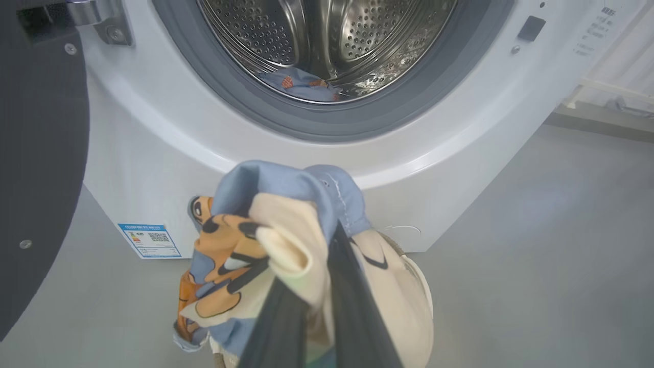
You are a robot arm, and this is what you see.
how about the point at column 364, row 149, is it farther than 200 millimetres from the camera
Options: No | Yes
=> Yes
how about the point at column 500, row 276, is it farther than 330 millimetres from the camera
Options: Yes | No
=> Yes
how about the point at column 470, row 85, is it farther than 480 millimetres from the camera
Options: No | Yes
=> No
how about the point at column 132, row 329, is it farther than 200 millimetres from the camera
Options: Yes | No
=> Yes
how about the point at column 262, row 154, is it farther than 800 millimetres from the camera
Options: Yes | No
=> No
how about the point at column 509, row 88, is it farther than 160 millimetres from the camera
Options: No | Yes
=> Yes
